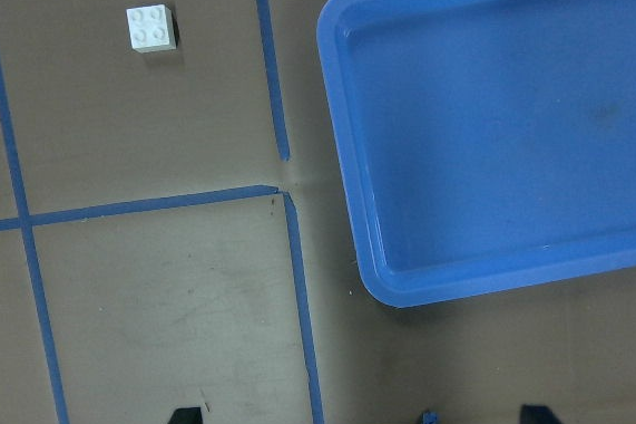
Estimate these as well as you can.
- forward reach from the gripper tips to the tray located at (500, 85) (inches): 12
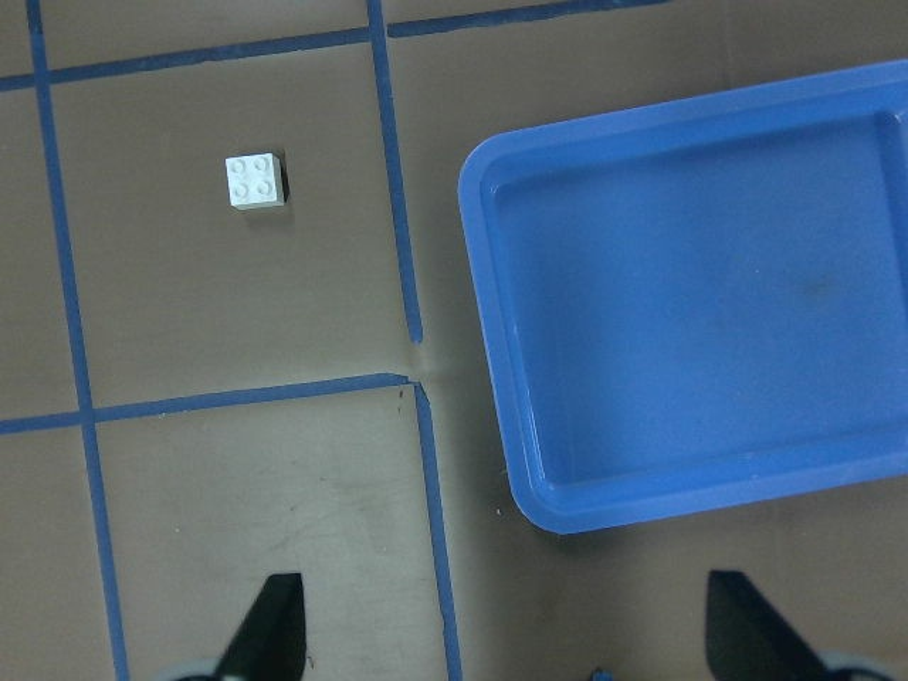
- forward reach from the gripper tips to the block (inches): 12
